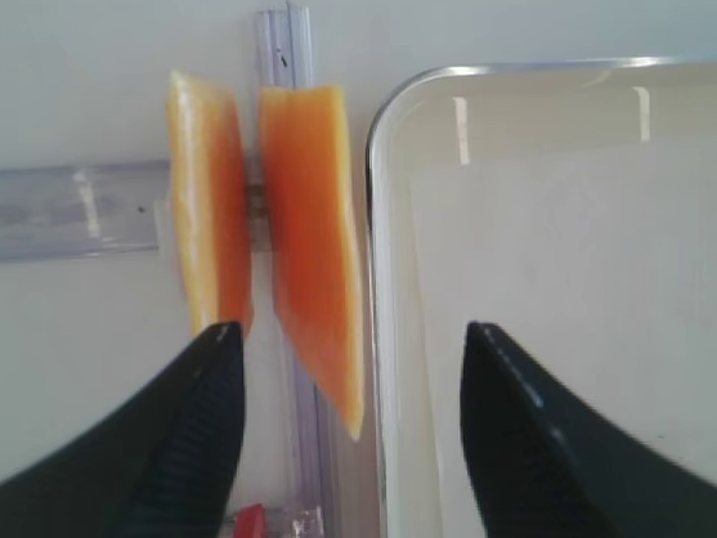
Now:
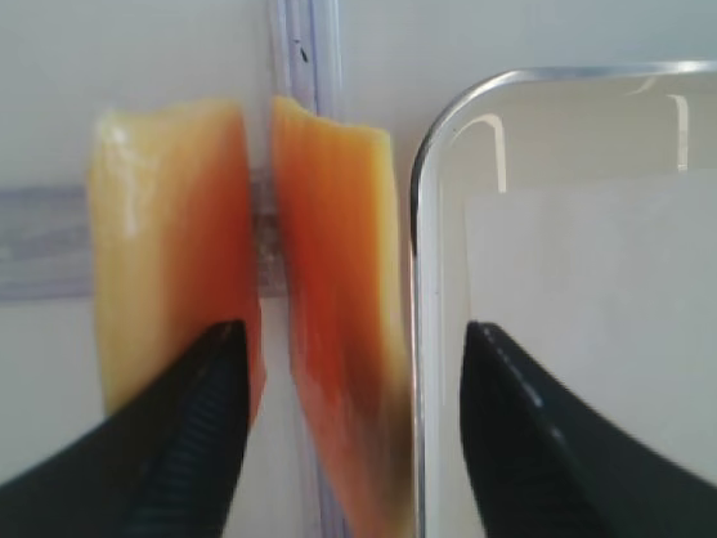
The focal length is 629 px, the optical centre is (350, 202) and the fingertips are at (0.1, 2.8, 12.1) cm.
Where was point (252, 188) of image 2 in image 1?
[245, 164]
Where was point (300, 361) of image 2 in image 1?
[282, 300]
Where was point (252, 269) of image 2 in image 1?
[245, 230]
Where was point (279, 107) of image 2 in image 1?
[266, 94]
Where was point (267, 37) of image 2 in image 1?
[255, 47]
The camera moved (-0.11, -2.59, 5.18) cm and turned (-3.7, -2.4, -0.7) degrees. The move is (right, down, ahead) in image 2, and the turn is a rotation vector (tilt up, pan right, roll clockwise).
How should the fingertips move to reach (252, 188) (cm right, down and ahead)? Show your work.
In image 1: (245, 164)
Lens distortion: small
With the camera's turn undone = (245, 164) rotated by (3.7, 2.4, 0.7) degrees = (272, 122)
Parallax in y = 122 - 188 = -66 px
Pixels from centre = 122 - 202 = -80 px
Depth = (focal length · move down - pixels from centre · move ahead) / parallax = (629 · (-2.59) - (-80) · 5.18) / (-66) = (-1629.11 - (-414.4)) / (-66) = -1214.71 / (-66) = 18.4 cm
Right of the camera = (x - centre x) · depth / focal length = (252 - 350) · 18.4 / 629 = -2.9 cm
Down from the camera = (y - centre y) · depth / focal length = (188 - 202) · 18.4 / 629 = -0.4 cm
From the fingertips = (right, down, depth) - fingertips = (-2.9, -0.4, 18.4) - (0.1, 2.8, 12.1) = (-3.0, -3.2, 6.3) cm
Would closing now pinch that exact spot? no
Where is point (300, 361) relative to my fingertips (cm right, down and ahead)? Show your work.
In image 1: (282, 300)
Lens distortion: small
With the camera's turn undone = (282, 300) rotated by (3.7, 2.4, 0.7) degrees = (308, 258)
Parallax in y = 258 - 361 = -103 px
Pixels from centre = 258 - 202 = 56 px
Depth = (focal length · move down - pixels from centre · move ahead) / parallax = (629 · (-2.59) - 56 · 5.18) / (-103) = (-1629.11 - 290.08) / (-103) = -1919.19 / (-103) = 18.6 cm
Right of the camera = (x - centre x) · depth / focal length = (300 - 350) · 18.6 / 629 = -1.5 cm
Down from the camera = (y - centre y) · depth / focal length = (361 - 202) · 18.6 / 629 = 4.7 cm
From the fingertips = (right, down, depth) - fingertips = (-1.5, 4.7, 18.6) - (0.1, 2.8, 12.1) = (-1.6, 1.9, 6.5) cm
Would closing now pinch that exact spot? no
